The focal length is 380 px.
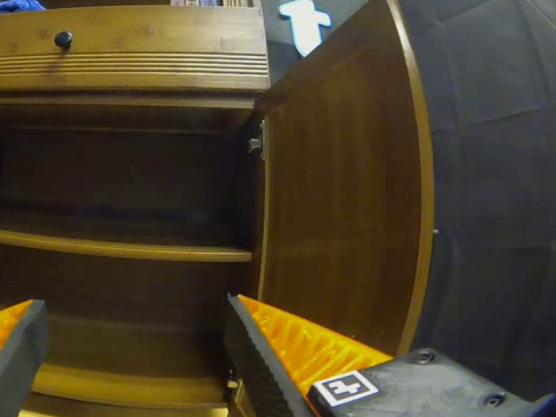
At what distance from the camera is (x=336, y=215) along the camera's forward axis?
309mm

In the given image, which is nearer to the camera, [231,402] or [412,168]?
[412,168]

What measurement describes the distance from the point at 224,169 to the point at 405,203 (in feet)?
1.943

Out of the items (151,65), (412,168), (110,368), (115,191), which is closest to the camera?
(412,168)

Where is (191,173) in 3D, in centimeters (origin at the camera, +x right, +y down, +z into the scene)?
(-18.1, -8.4, 74.7)

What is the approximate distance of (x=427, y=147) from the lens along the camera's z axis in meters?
0.210

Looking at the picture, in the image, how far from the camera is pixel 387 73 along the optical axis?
229 mm

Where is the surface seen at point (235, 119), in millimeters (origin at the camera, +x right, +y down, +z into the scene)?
(-64, -157, 559)

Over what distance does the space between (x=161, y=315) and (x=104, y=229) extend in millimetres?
277

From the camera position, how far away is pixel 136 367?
592 millimetres

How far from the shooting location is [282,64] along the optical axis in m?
1.115

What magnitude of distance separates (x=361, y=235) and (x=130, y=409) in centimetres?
47.5

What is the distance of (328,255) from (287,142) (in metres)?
0.159

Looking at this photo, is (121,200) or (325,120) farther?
(121,200)

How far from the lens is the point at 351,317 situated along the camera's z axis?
0.901 feet

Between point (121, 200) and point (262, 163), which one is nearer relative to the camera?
point (262, 163)

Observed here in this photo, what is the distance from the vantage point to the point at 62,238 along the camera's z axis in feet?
1.496

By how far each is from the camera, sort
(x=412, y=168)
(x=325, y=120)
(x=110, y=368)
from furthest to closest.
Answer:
(x=110, y=368)
(x=325, y=120)
(x=412, y=168)

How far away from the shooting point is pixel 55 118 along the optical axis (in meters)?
0.509

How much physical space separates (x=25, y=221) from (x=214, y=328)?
514mm

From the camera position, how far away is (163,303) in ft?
2.577

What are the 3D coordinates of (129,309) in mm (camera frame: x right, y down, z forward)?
(-311, 271, 762)

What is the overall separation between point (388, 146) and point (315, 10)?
3.980 feet
